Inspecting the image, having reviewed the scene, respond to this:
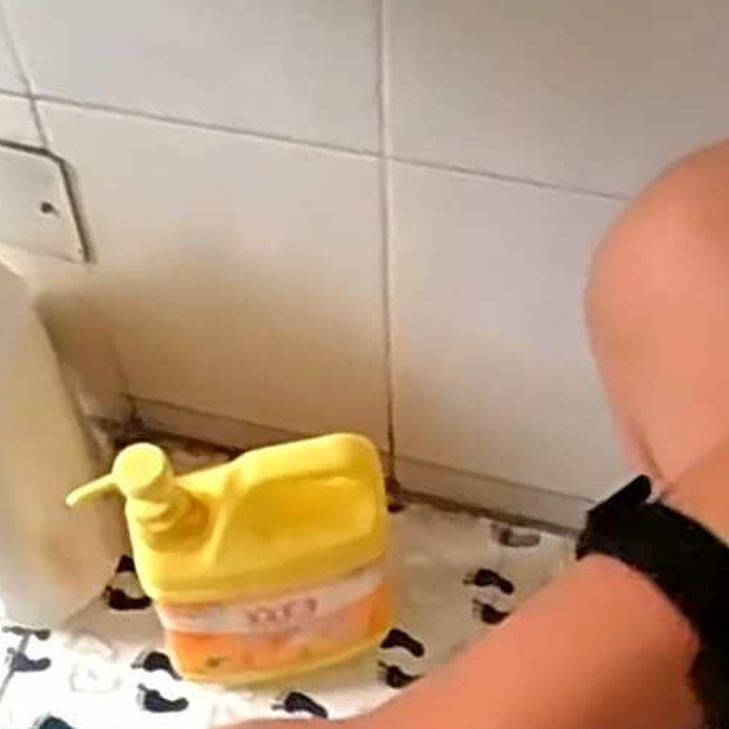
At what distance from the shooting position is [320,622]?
2.586 feet

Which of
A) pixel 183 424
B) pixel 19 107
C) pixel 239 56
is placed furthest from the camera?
pixel 183 424

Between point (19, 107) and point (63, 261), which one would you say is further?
point (63, 261)

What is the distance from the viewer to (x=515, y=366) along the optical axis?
32.85 inches

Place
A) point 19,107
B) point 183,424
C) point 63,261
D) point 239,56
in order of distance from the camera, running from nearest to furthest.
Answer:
point 239,56
point 19,107
point 63,261
point 183,424

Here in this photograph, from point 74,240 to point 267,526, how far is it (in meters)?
0.231

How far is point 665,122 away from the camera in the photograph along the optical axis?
2.289ft

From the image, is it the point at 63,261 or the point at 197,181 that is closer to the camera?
the point at 197,181

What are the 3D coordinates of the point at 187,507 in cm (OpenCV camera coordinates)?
(-9.9, 8.0, 69.7)

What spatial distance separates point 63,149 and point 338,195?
0.537ft

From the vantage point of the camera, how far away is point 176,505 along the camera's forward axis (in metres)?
0.687

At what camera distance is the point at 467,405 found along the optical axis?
33.36 inches

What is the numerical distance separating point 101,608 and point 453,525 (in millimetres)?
261

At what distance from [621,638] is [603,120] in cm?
44.7

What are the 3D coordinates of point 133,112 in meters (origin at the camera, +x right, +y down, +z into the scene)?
(-0.125, -0.136, 0.659)

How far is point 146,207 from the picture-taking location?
2.406 feet

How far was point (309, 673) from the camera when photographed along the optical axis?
32.72 inches

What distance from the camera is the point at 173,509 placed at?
682 mm

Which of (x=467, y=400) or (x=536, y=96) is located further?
(x=467, y=400)

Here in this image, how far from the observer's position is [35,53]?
0.639 metres

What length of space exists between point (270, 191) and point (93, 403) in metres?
0.315

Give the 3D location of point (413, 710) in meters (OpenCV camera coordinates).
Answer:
(0.013, 0.091, 0.332)

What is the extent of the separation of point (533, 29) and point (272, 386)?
1.051ft
